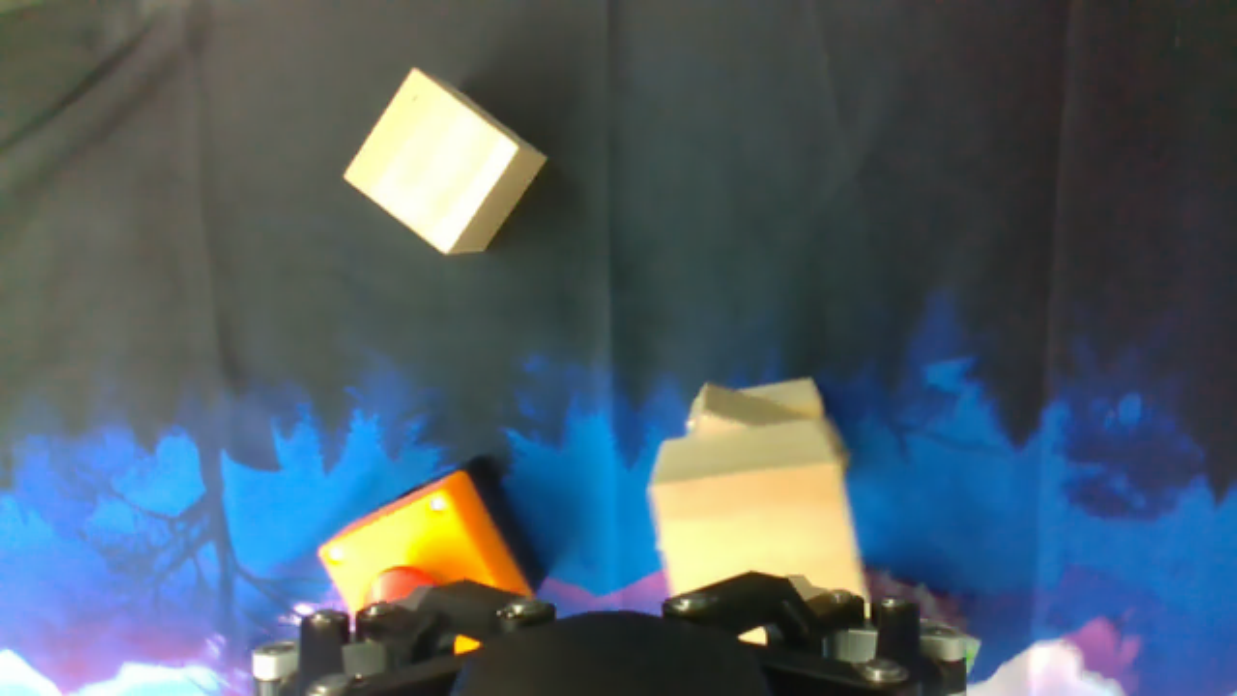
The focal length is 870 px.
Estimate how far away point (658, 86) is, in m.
0.44
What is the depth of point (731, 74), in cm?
43.1
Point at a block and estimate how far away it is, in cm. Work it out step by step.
Position in the image: (445, 167)
Endpoints: (380, 122), (509, 214)
Apparent span = sqrt((509 - 380)**2 + (214 - 122)**2) = 158 px
Real span ~ 7.6 cm
Distance = focal length * real span / apparent span = 870 * 7.6 / 158 = 41.8 cm
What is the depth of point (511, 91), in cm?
44.6
